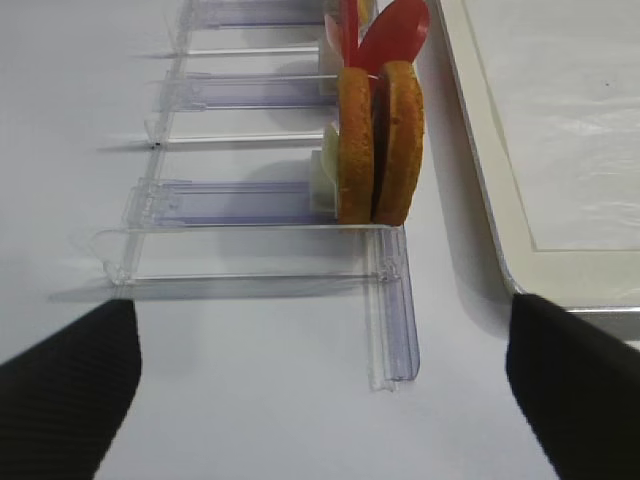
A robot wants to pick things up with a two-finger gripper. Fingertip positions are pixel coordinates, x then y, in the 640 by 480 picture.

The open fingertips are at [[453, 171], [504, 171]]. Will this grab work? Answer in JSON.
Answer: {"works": false, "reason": "off_balance"}

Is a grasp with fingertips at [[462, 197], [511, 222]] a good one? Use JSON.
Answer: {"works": false, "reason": "blocked"}

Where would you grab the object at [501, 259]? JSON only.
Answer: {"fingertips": [[468, 226], [509, 224]]}

